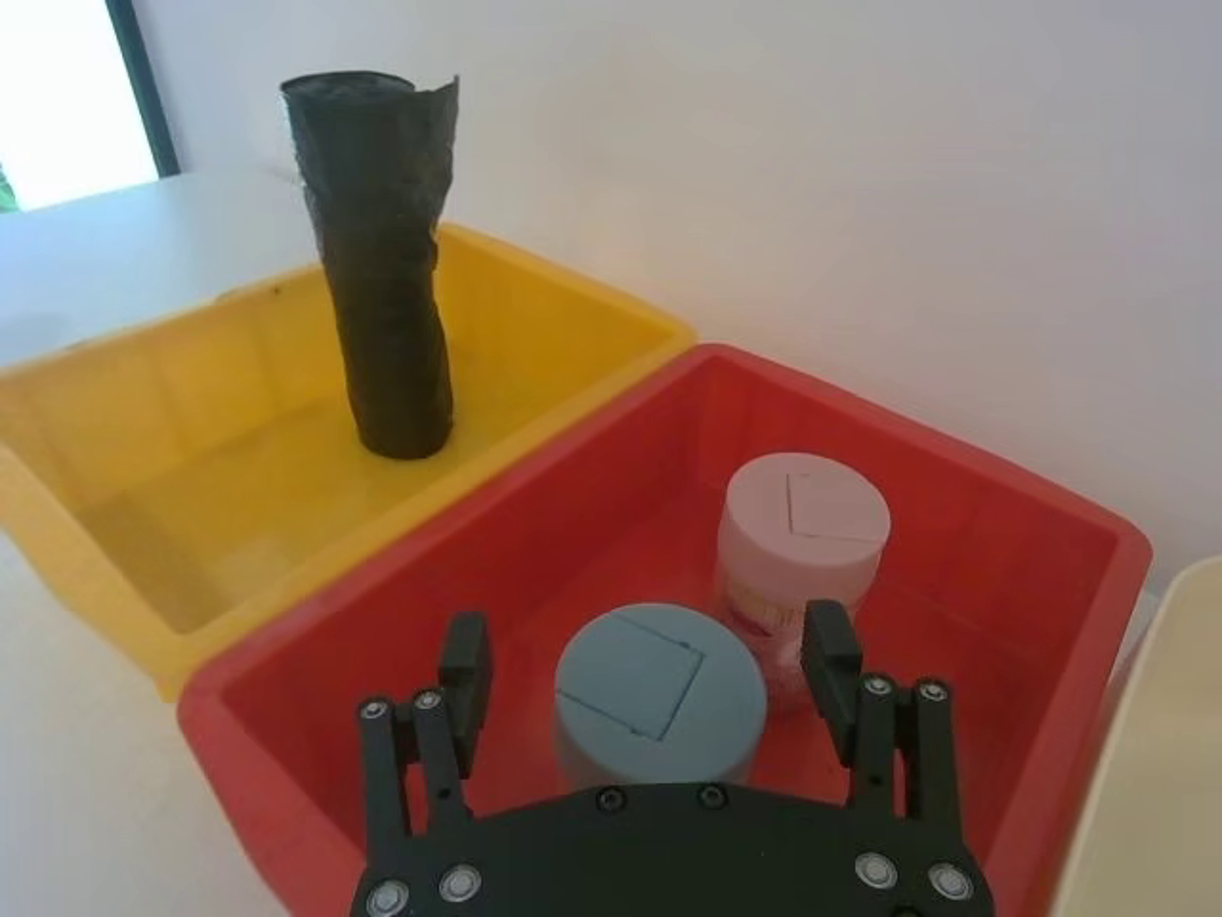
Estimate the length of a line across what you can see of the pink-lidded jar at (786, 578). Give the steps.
Actual size ≈ 4.6 cm
Endpoints: (718, 554), (858, 605)
Size in pixels = sqrt((858 - 718)^2 + (605 - 554)^2) = 149 px
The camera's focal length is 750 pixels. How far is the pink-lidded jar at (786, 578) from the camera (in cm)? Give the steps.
Distance from the camera = focal length * actual size / size in pixels = 750 * 4.6 / 149 = 23.2 cm
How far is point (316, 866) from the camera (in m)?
0.16
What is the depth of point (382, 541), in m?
0.23
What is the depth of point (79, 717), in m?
0.26
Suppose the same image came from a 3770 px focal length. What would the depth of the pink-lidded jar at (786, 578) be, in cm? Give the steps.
Distance from the camera = focal length * actual size / size in pixels = 3770 * 4.6 / 149 = 116.4 cm
